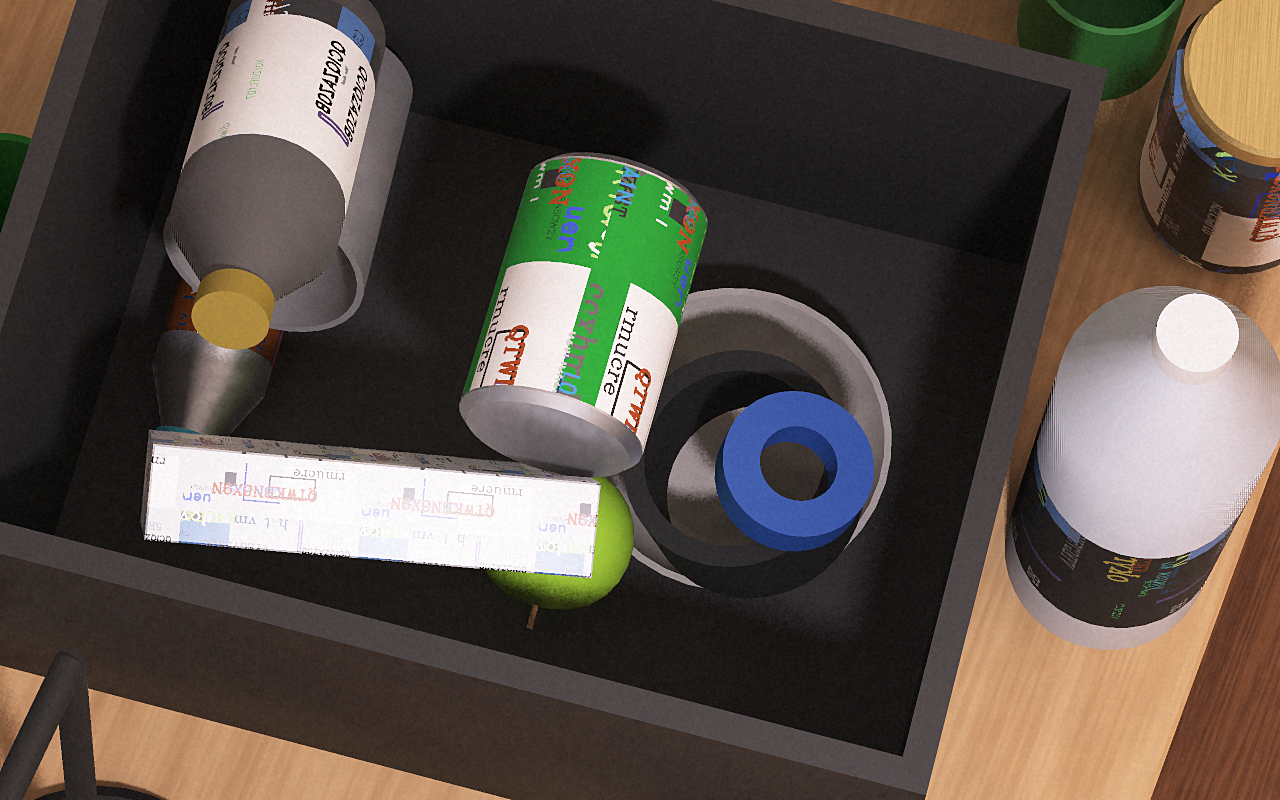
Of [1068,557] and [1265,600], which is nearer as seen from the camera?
[1068,557]

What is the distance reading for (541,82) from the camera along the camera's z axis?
1.834 metres

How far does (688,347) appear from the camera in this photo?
1.864 m

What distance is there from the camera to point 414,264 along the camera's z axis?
189.2 cm

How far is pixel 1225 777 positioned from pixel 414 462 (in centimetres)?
93.8

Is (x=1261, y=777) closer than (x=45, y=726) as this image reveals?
No

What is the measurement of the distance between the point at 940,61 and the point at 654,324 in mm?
156

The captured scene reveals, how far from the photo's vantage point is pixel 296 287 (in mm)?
1675

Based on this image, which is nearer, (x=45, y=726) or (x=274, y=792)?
(x=45, y=726)

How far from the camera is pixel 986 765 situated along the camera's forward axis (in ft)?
6.007

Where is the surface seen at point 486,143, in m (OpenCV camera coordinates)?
(-0.068, -0.114, 1.908)

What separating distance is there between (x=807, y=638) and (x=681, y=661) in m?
0.055

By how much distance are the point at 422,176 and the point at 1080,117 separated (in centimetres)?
34.9

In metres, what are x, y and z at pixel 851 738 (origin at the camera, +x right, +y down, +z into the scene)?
(0.090, 0.144, 1.831)

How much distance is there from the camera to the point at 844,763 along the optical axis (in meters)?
1.607

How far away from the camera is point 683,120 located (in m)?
1.832

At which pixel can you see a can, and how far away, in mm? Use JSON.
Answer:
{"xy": [584, 315], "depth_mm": 1652}

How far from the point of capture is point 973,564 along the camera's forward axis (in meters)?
1.629
